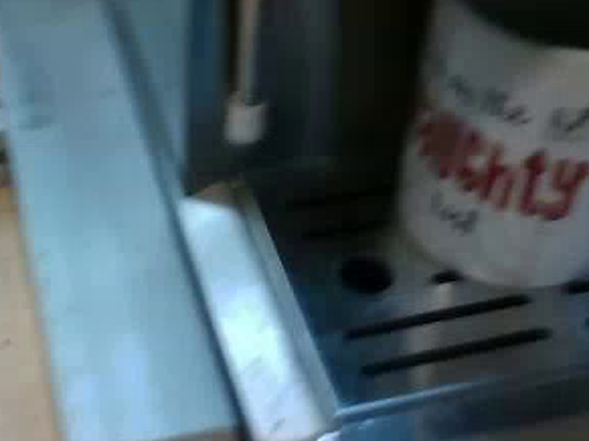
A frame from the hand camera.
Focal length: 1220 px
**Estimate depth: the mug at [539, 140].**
~36.3 centimeters

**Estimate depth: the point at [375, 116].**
~44.1 centimeters

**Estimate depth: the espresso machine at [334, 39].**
~41.1 centimeters

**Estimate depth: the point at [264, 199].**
~43.2 centimeters

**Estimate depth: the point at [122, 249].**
~42.1 centimeters

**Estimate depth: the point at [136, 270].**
~41.4 centimeters

